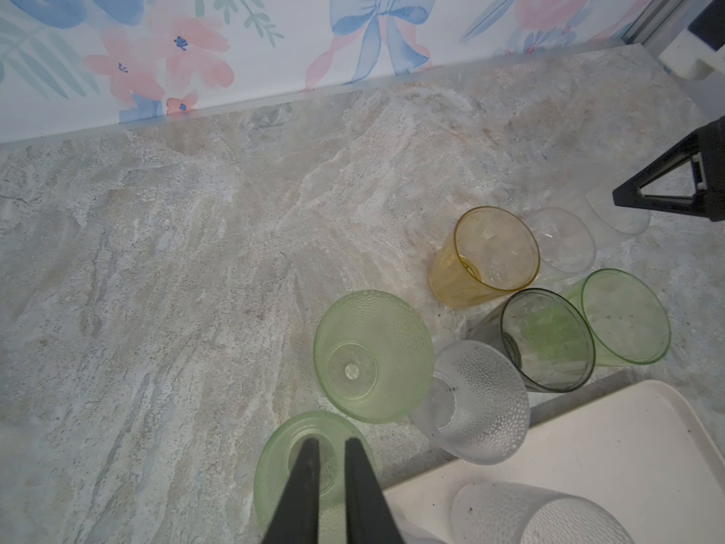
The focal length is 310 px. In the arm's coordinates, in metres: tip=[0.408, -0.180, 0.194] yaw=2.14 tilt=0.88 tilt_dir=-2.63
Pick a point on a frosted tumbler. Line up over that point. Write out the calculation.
Frosted tumbler: pixel (500, 512)
Where the gripper would land: (315, 434)
Offset right in the picture ≈ 0.113 m
Offset up in the picture ≈ -0.039 m
Picture right, in the arm's axes = (cos(yaw), sin(yaw)) = (cos(2.14), sin(2.14)) = (-0.539, 0.842)
Picture up, in the arm's axes = (-sin(yaw), cos(yaw)) = (-0.842, -0.539)
Move = offset right × picture right + offset up × picture up = 0.113 × (-0.539, 0.842) + (-0.039) × (-0.842, -0.539) = (-0.028, 0.116) m
New position = tip + move = (0.408, -0.180) + (-0.028, 0.116) = (0.380, -0.064) m
Distance to move = √((-0.028)² + 0.116²) = 0.119 m
Already lined up (within 0.02 m)? 0.119 ≥ 0.02, so no
